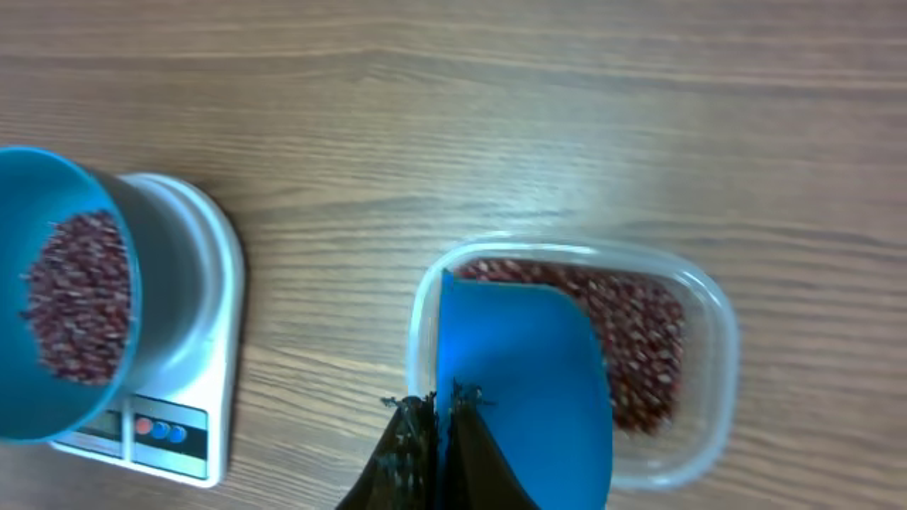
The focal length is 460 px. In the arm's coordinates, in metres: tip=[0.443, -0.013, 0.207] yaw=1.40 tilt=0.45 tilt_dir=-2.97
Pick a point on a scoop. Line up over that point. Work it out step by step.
Scoop: at (525, 383)
Spot straight below the gripper: (503, 305)
Error right in the picture ~ 0.015 m
Error up in the picture ~ 0.006 m (measured in the arm's xy plane; from this camera angle, the point appears below the landing spot)
Picture right, in the arm's axes = (cos(yaw), sin(yaw)) = (cos(1.40), sin(1.40)) = (0.170, 0.985)
Picture up, in the arm's axes = (-sin(yaw), cos(yaw)) = (-0.985, 0.170)
Move = error right * picture right + error up * picture up = 0.015 * (0.170, 0.985) + 0.006 * (-0.985, 0.170) = (-0.003, 0.016) m
Target = tip + move = (0.443, -0.013) + (-0.003, 0.016) = (0.440, 0.003) m
Length of the move = sqrt((-0.003)**2 + 0.016**2) = 0.016 m
Already lined up (within 0.02 m)? 0.016 < 0.02, so yes
